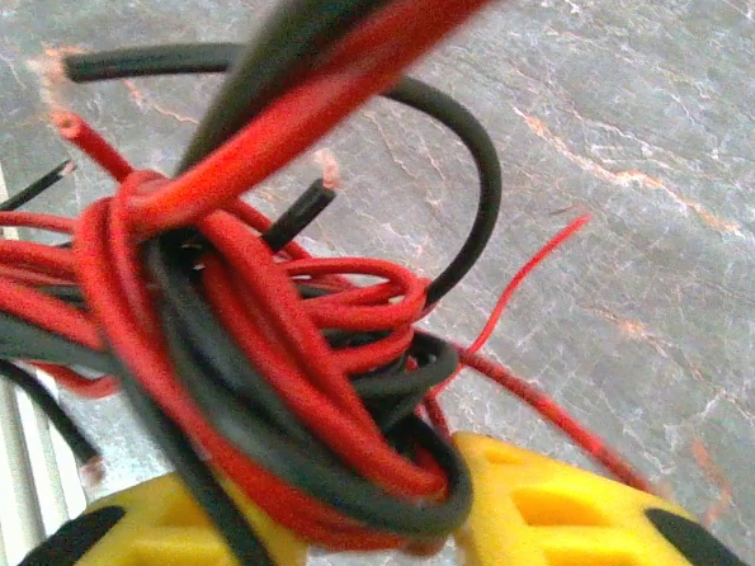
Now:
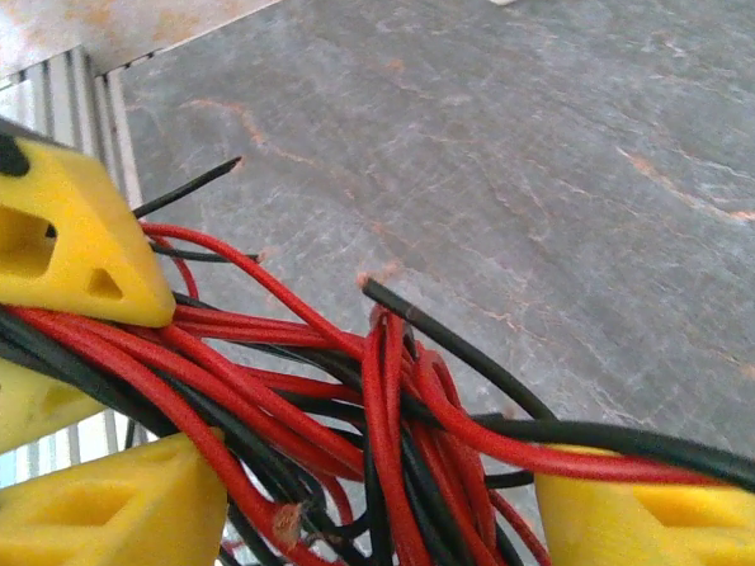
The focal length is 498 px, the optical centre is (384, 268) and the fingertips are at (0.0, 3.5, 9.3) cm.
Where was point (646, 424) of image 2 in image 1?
[533, 384]
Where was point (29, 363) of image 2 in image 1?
out of view
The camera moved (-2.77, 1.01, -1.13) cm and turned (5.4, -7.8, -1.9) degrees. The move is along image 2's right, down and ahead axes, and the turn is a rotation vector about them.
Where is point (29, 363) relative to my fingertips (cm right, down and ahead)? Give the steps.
Match in image 1: out of view, so can't triangulate
Depth by eye ≈ 7.9 cm
Right of the camera = (x − centre x) × depth / focal length = (29 − 384) × 7.9 / 498 = -5.6 cm
Down from the camera = (y − centre y) × depth / focal length = (363 − 268) × 7.9 / 498 = 1.5 cm
From the fingertips = (right, down, depth) − fingertips = (-5.6, 1.5, 7.9) − (0.0, 3.5, 9.3) = (-5.6, -2.0, -1.4) cm
If I closed now, would that point be between the fingertips? no
